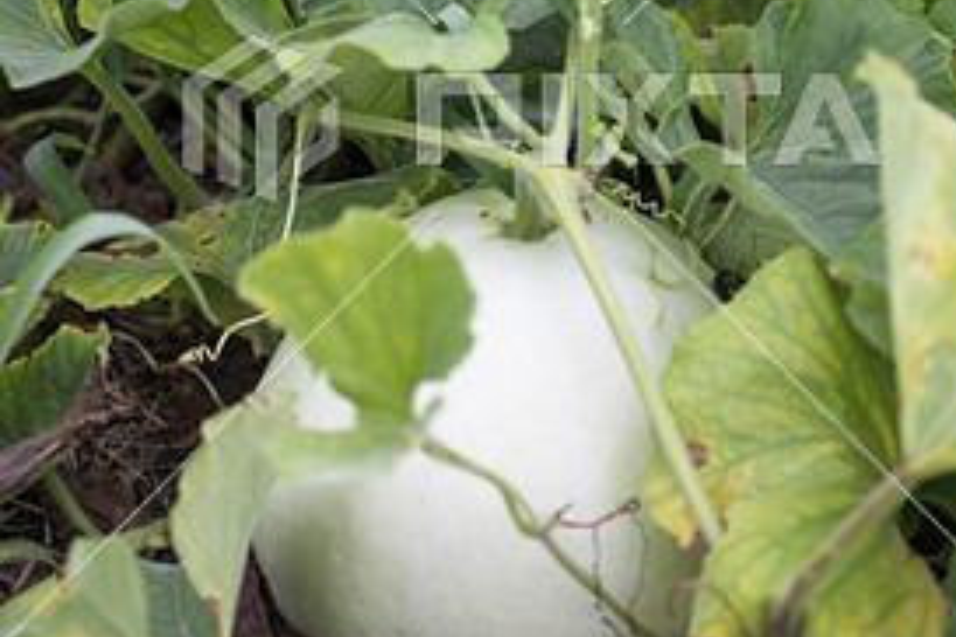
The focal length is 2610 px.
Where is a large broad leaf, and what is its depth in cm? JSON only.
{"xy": [793, 495], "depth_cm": 105.9}
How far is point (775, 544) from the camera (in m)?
1.035
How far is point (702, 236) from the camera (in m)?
1.309
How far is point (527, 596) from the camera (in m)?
1.146
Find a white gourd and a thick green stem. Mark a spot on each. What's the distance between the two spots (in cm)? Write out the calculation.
White gourd: pixel (460, 544), depth ≈ 114.4 cm
Thick green stem: pixel (632, 355), depth ≈ 109.5 cm
Gap across the image ≈ 11.5 cm
Depth gap = 114.4 - 109.5 = 4.9 cm
Straight-line distance = √(gap across the image² + depth gap²) = √(11.5² + 4.9²) = 12.5 cm
